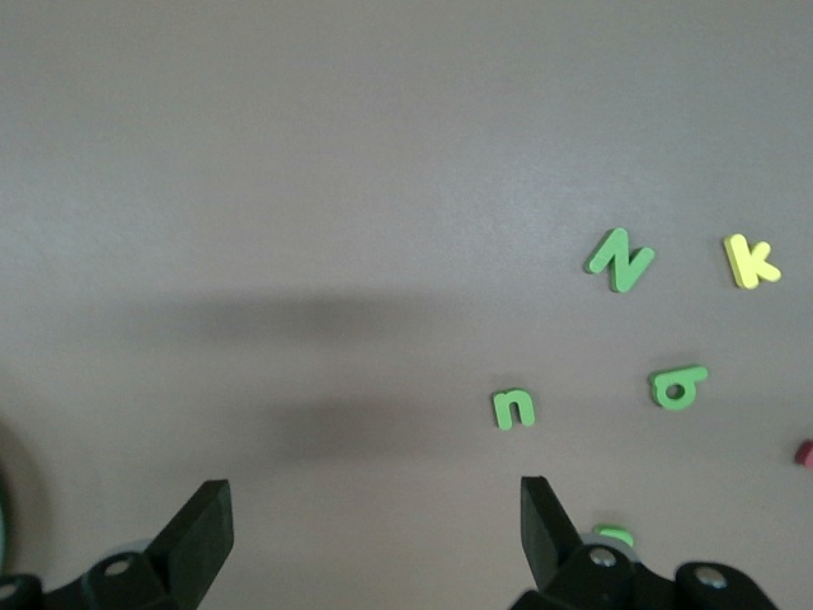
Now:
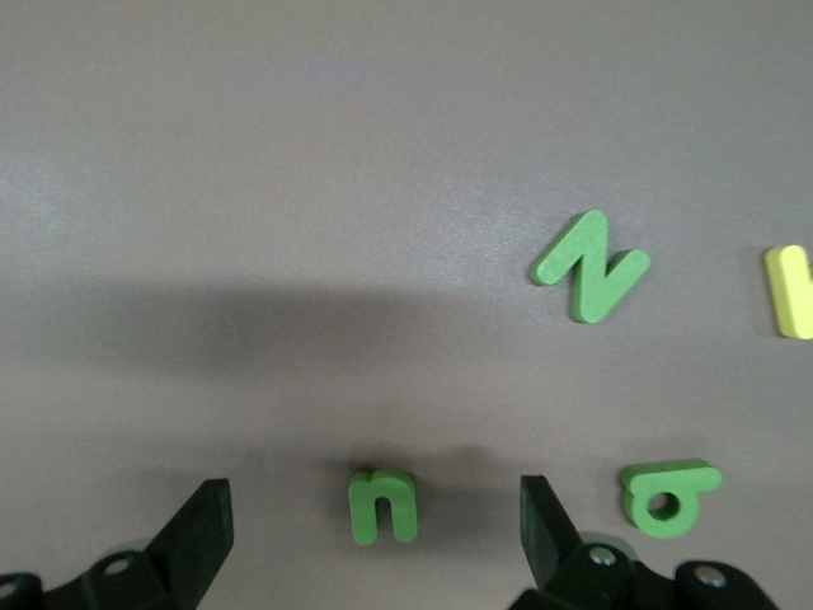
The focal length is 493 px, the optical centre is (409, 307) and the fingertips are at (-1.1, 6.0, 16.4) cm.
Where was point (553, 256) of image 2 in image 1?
[597, 256]
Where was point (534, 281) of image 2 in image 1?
[587, 271]
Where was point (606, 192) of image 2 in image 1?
[625, 214]
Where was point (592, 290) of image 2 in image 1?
[622, 273]
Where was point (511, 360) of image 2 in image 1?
[578, 318]
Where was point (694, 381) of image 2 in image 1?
[687, 319]
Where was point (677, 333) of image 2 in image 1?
[675, 292]
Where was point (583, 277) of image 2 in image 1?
[616, 266]
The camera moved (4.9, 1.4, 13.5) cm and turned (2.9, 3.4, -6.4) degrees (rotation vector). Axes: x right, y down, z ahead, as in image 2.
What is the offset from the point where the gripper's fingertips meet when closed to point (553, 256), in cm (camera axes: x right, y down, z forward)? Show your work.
Same point in image 1: (597, 256)
Lens distortion: small
Without the rotation = (597, 256) rotated by (-2.9, -3.4, 6.4) degrees = (567, 301)
Parallax in y = 301 - 256 = 45 px
Pixels from centre = 301 - 307 = -6 px
Depth = (focal length * move down - pixels from centre * move ahead) / parallax = (493 * 1.4 - (-6) * 13.5) / 45 = (690.2 - (-81)) / 45 = 771.2 / 45 = 17.1 cm
Right of the camera = (x - centre x) * depth / focal length = (553 - 409) * 17.1 / 493 = 5.0 cm
Down from the camera = (y - centre y) * depth / focal length = (256 - 307) * 17.1 / 493 = -1.8 cm
From the fingertips = (right, down, depth) - fingertips = (5.0, -1.8, 17.1) - (-1.1, 6.0, 16.4) = (6.1, -7.8, 0.7) cm
Would closing now pinch that exact spot? no
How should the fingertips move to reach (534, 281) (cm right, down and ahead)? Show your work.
Same point in image 1: (587, 271)
Lens distortion: small
Without the rotation = (587, 271) rotated by (-2.9, -3.4, 6.4) degrees = (556, 314)
Parallax in y = 314 - 281 = 33 px
Pixels from centre = 314 - 307 = 7 px
Depth = (focal length * move down - pixels from centre * move ahead) / parallax = (493 * 1.4 - 7 * 13.5) / 33 = (690.2 - 94.5) / 33 = 595.7 / 33 = 18.1 cm
Right of the camera = (x - centre x) * depth / focal length = (534 - 409) * 18.1 / 493 = 4.6 cm
Down from the camera = (y - centre y) * depth / focal length = (281 - 307) * 18.1 / 493 = -1.0 cm
From the fingertips = (right, down, depth) - fingertips = (4.6, -1.0, 18.1) - (-1.1, 6.0, 16.4) = (5.7, -7.0, 1.7) cm
Would closing now pinch that exact spot? no
